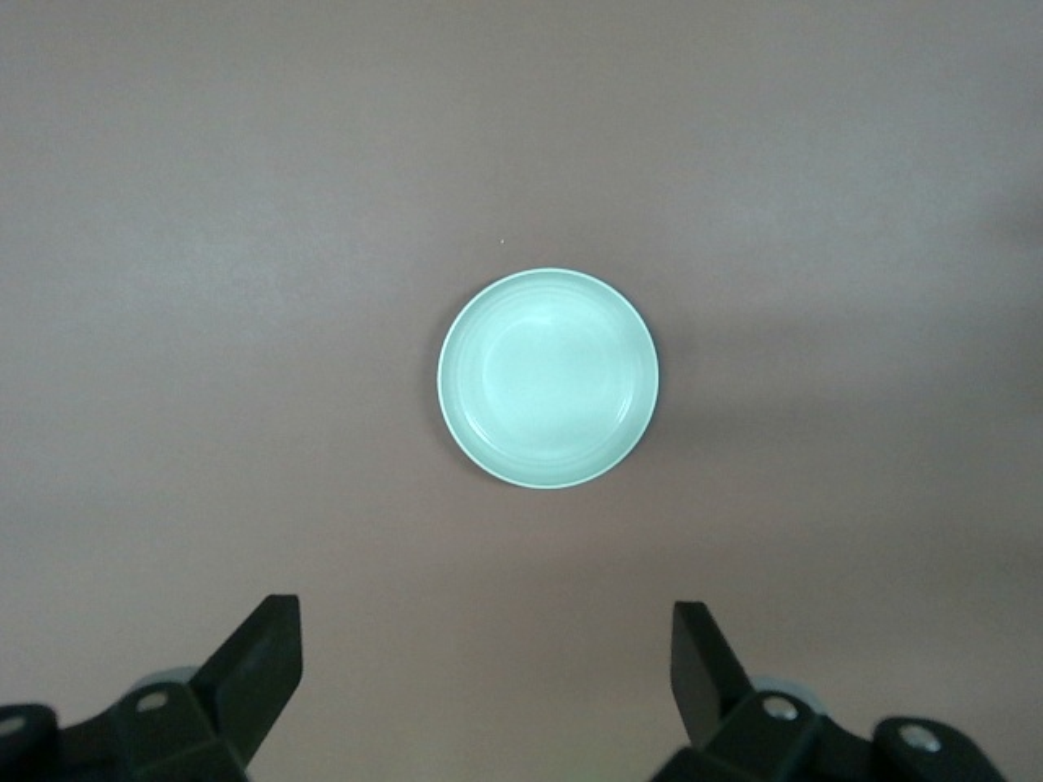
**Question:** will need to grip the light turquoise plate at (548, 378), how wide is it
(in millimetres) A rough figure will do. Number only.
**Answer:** 179

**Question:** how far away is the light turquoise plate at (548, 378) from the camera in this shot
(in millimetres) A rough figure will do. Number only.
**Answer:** 533

